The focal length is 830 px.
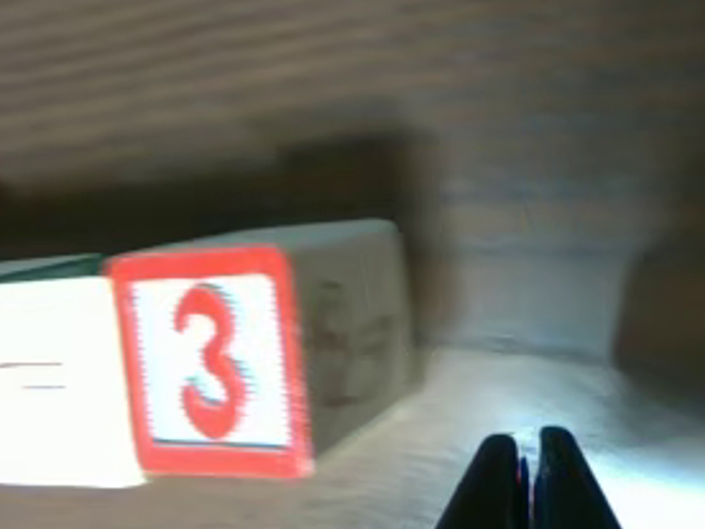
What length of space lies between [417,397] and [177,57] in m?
0.071

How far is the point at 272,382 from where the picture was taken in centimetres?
10.9

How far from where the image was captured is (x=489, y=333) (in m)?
0.126

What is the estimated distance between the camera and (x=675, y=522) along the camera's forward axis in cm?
11.6

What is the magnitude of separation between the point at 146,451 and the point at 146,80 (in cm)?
6.6

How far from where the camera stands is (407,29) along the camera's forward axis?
125mm

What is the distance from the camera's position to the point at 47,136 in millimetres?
166

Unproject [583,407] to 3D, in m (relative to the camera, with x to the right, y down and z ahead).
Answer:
(0.034, 0.021, 0.120)

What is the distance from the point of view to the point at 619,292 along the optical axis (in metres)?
0.115

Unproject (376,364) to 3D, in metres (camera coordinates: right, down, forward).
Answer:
(0.004, 0.014, 0.123)

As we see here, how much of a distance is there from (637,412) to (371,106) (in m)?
0.062

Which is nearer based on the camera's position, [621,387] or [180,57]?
[621,387]

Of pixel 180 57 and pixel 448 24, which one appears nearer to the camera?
pixel 448 24

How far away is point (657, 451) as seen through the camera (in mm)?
116

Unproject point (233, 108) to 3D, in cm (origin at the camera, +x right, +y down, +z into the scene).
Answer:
(-1.9, -2.6, 14.4)

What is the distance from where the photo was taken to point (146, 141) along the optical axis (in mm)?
154

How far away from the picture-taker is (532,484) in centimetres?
8.2

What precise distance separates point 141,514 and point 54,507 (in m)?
0.022

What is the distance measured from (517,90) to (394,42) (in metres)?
0.022
